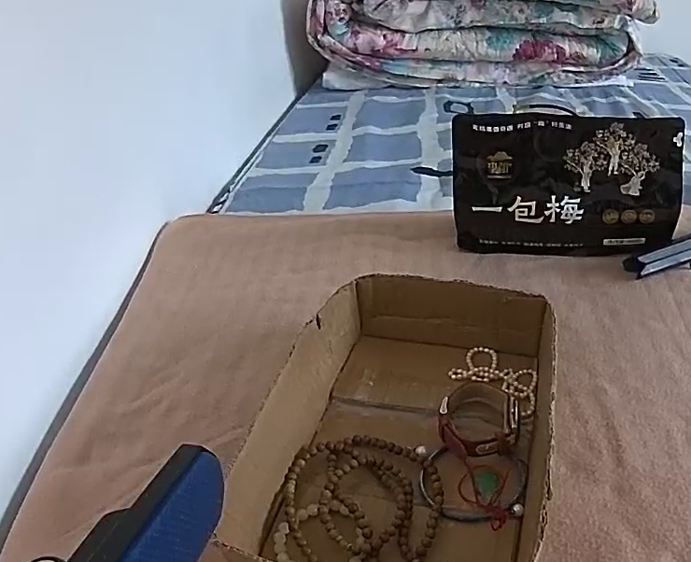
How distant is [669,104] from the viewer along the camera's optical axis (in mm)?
1038

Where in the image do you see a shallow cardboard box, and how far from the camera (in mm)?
(304, 356), 415 mm

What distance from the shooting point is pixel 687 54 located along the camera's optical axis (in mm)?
1441

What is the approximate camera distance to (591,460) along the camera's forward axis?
358 millimetres

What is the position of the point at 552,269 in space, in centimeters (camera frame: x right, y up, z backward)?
(20.7, 1.2, -55.5)

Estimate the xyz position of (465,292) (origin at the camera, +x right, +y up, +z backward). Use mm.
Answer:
(94, -9, -447)

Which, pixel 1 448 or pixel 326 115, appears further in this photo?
pixel 326 115

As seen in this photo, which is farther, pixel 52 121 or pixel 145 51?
pixel 145 51

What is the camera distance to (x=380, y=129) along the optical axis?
97.6 cm

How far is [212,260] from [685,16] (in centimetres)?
157.3

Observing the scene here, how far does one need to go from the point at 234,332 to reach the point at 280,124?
647mm

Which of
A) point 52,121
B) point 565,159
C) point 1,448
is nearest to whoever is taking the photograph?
point 1,448

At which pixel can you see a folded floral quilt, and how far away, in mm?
[482, 15], 1085 mm

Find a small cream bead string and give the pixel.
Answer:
[488,370]

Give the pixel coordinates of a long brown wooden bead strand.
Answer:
(351, 514)

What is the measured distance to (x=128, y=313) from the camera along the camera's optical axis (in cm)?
56.6

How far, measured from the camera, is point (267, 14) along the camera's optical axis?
101.5cm

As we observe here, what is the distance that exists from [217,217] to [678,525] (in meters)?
0.579

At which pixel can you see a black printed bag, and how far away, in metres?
[568, 197], 0.538 metres

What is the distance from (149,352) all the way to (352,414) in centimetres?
21.2

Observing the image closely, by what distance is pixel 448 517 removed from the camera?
33.5 cm

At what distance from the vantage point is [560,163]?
52.8 centimetres

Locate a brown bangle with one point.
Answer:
[477,426]
